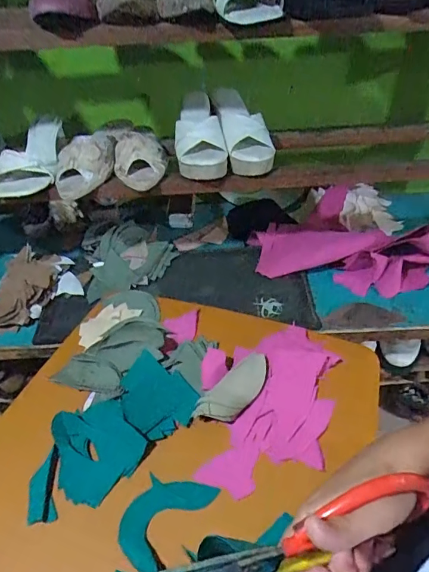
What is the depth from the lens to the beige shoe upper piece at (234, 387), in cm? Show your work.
Edge pixels: (195, 418), (260, 353)
True size across the line of sight ≈ 12.1 cm
Apparent size = √((260 − 195)² + (418 − 353)²) = 92 px
Focal length ≈ 440 px
Depth = focal length × true size / apparent size = 440 × 12.1 / 92 = 57.9 cm
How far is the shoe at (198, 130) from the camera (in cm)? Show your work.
Edge pixels: (188, 93), (208, 180)
True size across the line of sight ≈ 16.0 cm
Apparent size = √((208 − 188)² + (180 − 93)²) = 89 px
Depth = focal length × true size / apparent size = 440 × 16.0 / 89 = 79.1 cm
